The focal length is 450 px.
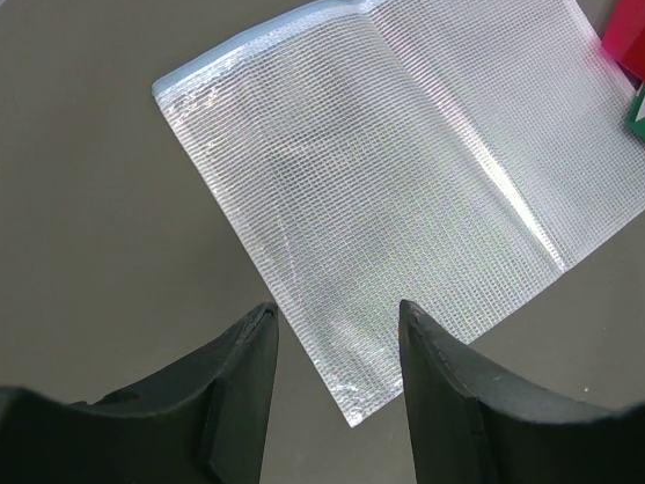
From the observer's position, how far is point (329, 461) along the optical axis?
26.2 cm

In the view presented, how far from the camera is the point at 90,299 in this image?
0.838 feet

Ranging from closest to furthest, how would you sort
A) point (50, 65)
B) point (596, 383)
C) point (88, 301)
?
point (88, 301) < point (50, 65) < point (596, 383)

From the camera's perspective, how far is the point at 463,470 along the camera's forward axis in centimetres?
7.0

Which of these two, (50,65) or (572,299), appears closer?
(50,65)

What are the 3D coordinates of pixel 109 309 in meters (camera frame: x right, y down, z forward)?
(-0.120, 0.038, 0.256)

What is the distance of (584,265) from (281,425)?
234 millimetres

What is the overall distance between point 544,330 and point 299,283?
17.0 cm

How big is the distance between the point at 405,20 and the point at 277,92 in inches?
4.34

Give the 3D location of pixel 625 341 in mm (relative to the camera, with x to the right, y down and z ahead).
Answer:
(215, 70, 310)

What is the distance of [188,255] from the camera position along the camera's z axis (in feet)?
0.882

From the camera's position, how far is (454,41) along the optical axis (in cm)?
32.5

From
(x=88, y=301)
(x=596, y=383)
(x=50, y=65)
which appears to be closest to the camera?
(x=88, y=301)

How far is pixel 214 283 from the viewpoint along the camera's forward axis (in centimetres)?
26.8

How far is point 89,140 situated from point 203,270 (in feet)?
0.335

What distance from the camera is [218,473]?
7.9cm

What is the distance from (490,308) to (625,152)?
0.167 meters

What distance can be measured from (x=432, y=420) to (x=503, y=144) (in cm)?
26.9

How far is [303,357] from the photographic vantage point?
0.270 meters

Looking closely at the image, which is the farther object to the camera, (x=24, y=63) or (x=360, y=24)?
(x=360, y=24)

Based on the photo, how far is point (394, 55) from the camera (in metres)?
0.315

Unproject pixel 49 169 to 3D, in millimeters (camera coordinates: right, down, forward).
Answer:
(-158, -42, 264)

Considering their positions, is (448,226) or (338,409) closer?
(338,409)
